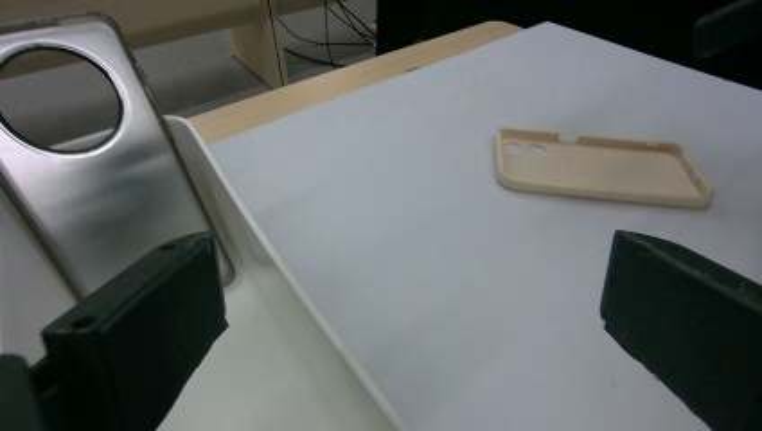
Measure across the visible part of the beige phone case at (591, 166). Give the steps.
Real size ~ 17.2 cm
Opposite edges: (494, 158), (702, 177)
Size in the image = sqrt((702 - 494)**2 + (177 - 158)**2) = 209 px
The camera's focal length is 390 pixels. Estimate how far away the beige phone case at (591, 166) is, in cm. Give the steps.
Depth = focal length * real size / size in the image = 390 * 17.2 / 209 = 32.1 cm
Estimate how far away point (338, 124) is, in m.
0.39
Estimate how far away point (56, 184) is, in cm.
19.6
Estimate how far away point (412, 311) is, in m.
0.24
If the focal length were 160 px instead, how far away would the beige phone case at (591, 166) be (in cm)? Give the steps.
Depth = focal length * real size / size in the image = 160 * 17.2 / 209 = 13.2 cm
